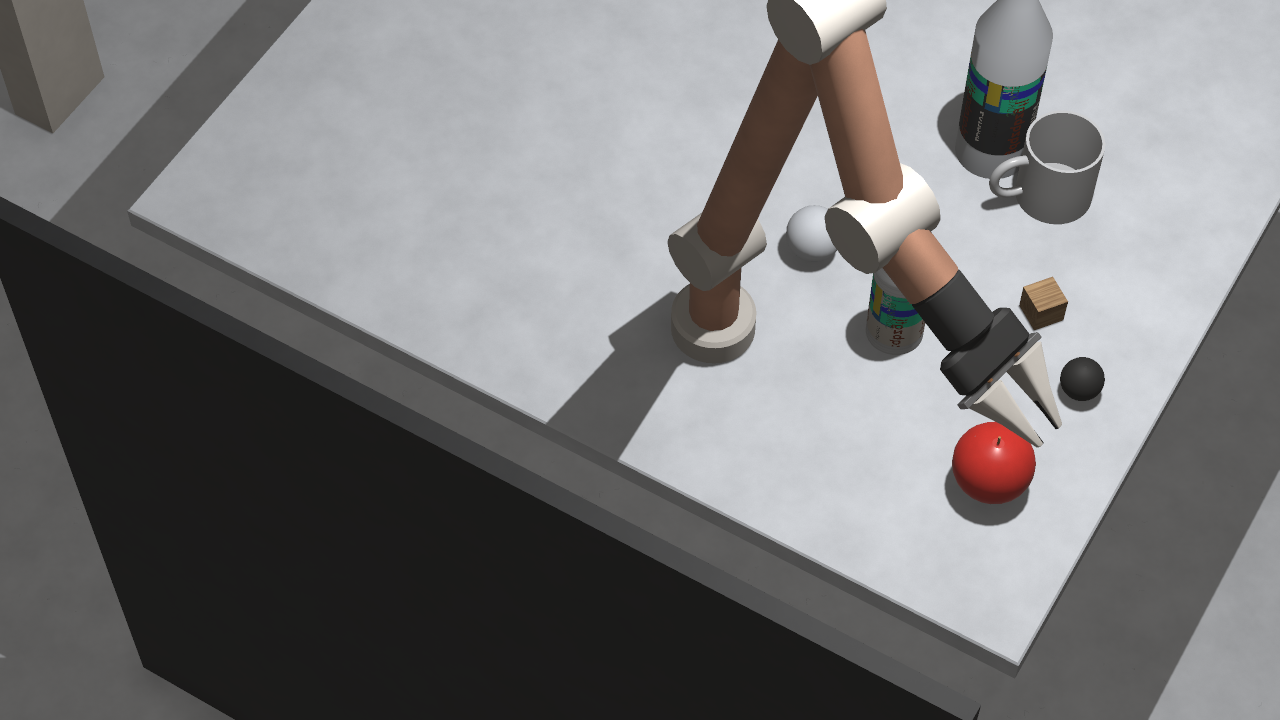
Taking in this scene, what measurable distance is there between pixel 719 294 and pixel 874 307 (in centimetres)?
15.6

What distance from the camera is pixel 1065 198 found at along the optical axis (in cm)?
253.6

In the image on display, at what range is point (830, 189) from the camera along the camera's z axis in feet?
8.517

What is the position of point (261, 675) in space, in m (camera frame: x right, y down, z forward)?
(-0.439, 0.366, 2.928)

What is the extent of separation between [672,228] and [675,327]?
0.145 metres

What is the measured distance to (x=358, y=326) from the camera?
8.212ft

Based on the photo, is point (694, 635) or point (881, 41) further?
point (881, 41)

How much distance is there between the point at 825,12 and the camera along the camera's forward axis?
1.933 m

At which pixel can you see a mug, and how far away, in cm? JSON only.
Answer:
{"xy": [1055, 167], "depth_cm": 260.7}

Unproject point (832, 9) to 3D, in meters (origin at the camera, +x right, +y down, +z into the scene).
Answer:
(0.148, -0.269, 1.935)

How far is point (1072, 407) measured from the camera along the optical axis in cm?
245.2

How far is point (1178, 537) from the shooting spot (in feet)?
10.677

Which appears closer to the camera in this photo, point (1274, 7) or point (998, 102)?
point (998, 102)

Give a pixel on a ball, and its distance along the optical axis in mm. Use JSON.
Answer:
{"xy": [809, 234], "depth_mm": 2503}

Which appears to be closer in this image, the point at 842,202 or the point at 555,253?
the point at 842,202

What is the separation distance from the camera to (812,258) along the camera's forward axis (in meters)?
2.518

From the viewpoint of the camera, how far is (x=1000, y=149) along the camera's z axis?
2562mm

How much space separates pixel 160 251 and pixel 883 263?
67.35 inches

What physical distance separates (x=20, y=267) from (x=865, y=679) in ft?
2.958
